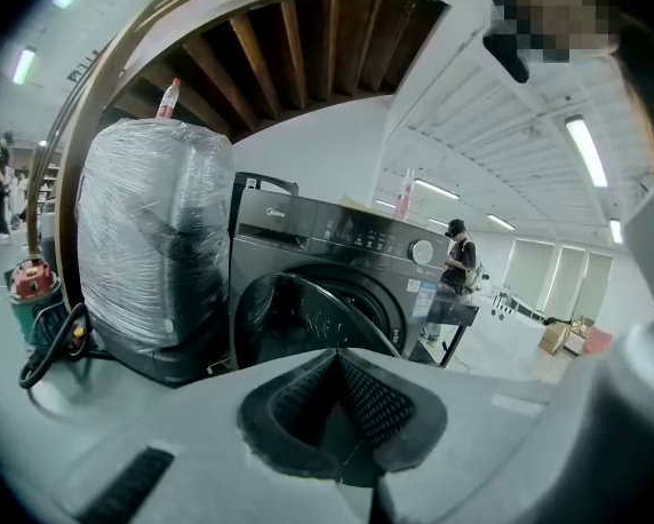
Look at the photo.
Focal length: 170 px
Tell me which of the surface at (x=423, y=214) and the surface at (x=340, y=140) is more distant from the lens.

the surface at (x=423, y=214)

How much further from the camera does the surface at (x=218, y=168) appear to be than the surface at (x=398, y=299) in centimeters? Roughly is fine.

19 cm

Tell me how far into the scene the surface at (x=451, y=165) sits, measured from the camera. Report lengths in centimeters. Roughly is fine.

263 cm

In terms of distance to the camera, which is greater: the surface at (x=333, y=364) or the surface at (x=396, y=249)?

the surface at (x=396, y=249)

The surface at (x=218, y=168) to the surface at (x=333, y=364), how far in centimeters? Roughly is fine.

85 cm

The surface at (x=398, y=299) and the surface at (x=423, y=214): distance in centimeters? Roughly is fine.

552 cm

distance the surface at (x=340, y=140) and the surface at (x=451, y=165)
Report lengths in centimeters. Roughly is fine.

254 cm

